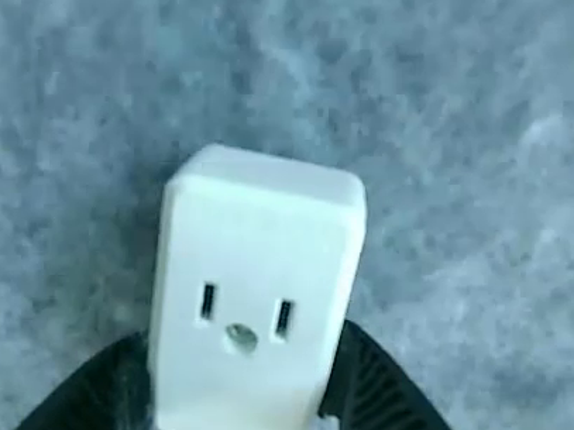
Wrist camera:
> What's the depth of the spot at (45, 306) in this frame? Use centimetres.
about 11.8cm
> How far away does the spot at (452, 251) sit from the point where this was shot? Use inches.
about 4.7in
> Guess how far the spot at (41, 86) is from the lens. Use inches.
about 4.2in
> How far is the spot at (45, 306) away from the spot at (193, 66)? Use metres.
about 0.052m
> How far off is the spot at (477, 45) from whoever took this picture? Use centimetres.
about 11.0cm
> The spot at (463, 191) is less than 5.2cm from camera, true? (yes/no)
no
